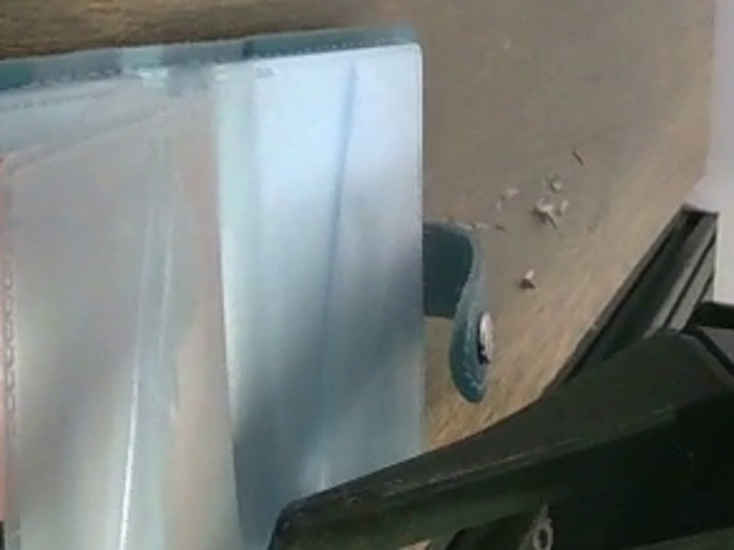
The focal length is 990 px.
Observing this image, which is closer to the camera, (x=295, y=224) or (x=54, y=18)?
(x=54, y=18)

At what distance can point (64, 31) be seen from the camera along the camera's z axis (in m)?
0.120

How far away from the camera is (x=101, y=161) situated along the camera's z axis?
4.17 inches

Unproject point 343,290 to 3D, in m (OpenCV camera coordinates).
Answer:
(-0.004, 0.002, 0.165)

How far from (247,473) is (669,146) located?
0.429 metres

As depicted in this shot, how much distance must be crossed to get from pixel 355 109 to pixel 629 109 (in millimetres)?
295

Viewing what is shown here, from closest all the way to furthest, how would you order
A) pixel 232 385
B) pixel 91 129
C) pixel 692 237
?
pixel 91 129 → pixel 232 385 → pixel 692 237

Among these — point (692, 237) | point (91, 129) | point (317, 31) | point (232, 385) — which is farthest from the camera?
point (692, 237)

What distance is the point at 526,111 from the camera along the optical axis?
29.1cm

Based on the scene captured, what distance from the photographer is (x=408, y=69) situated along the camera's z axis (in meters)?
0.173

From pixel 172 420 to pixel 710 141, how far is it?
63.3 cm

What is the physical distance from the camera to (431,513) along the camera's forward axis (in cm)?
15.0

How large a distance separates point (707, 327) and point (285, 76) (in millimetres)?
91

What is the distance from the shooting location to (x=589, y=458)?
155mm

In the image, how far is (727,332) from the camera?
178 millimetres

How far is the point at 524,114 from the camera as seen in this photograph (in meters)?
0.291

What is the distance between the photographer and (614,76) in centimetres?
39.0

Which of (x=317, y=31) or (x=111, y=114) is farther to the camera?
(x=317, y=31)

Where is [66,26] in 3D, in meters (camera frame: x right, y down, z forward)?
(-0.037, -0.031, 0.121)

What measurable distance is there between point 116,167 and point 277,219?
3.9 centimetres

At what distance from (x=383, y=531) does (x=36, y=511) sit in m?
0.066

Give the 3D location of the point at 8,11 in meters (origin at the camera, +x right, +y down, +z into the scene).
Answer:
(-0.041, -0.030, 0.112)

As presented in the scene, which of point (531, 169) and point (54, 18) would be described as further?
point (531, 169)
